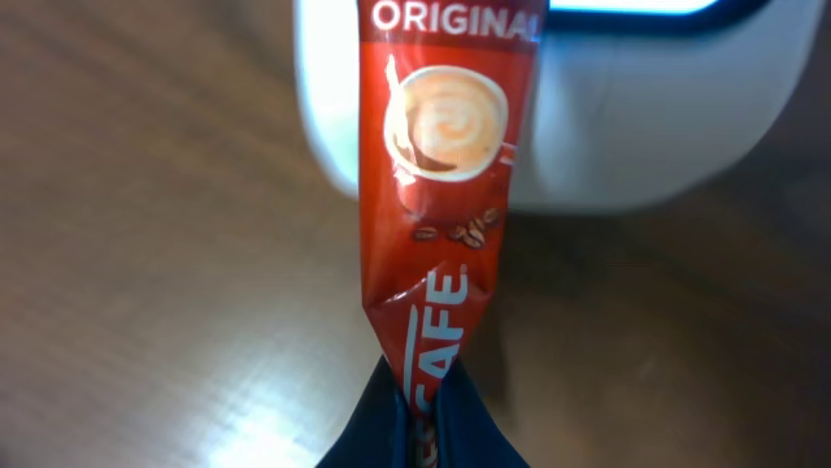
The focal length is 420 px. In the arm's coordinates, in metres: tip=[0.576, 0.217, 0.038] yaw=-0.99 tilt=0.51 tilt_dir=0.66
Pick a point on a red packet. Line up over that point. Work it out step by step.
Red packet: pixel (448, 51)
Where the gripper would land: (416, 354)
Gap right in the picture ≈ 0.007 m
Gap up in the picture ≈ 0.056 m
Picture right, in the arm's axes = (cos(yaw), sin(yaw)) = (cos(-0.99), sin(-0.99)) = (0.549, -0.836)
Picture up, in the arm's axes = (-sin(yaw), cos(yaw)) = (0.836, 0.549)
Move = gap right × picture right + gap up × picture up = 0.007 × (0.549, -0.836) + 0.056 × (0.836, 0.549) = (0.051, 0.025) m
Target = tip + move = (0.576, 0.217) + (0.051, 0.025) = (0.627, 0.242) m
Length of the move = √(0.051² + 0.025²) = 0.057 m
Lined up to begin with (within 0.02 m)? 0.057 ≥ 0.02, so no
